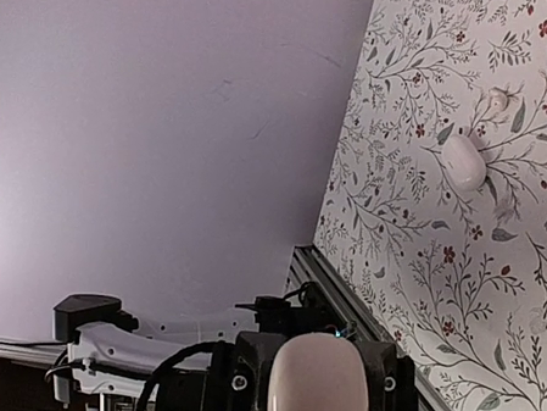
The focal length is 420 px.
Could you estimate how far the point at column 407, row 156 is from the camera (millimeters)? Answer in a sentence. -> In this image, the depth of the point at column 407, row 156 is roughly 506mm.
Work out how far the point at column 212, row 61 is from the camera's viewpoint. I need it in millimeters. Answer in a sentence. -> The estimated depth of the point at column 212, row 61 from the camera is 692mm.
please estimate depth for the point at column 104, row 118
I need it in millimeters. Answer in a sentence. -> The range from the camera to the point at column 104, row 118 is 680mm.
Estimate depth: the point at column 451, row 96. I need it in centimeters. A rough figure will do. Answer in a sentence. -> The point at column 451, row 96 appears at a camera distance of 43cm.
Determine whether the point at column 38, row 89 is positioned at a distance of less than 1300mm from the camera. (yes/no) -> Yes.
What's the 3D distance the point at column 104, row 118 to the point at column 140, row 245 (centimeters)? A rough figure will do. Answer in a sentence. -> The 3D distance between the point at column 104, row 118 and the point at column 140, row 245 comes to 25cm.
